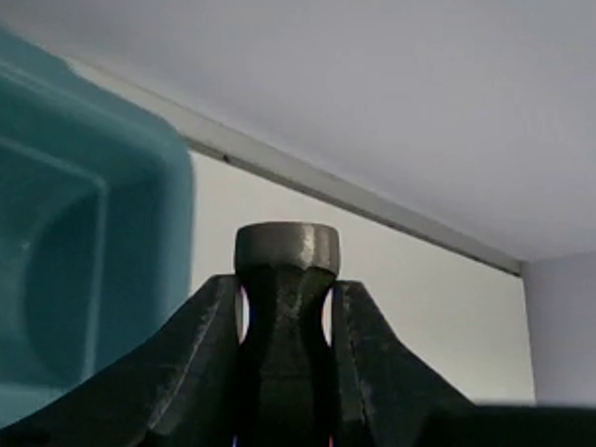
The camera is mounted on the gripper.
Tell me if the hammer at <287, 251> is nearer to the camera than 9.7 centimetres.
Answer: No.
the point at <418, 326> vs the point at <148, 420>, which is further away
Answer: The point at <418, 326>.
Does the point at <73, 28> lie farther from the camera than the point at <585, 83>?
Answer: No.
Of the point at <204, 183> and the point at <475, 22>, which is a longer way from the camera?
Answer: The point at <204, 183>.
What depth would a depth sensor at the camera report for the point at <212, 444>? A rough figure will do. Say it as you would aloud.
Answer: Ten centimetres.
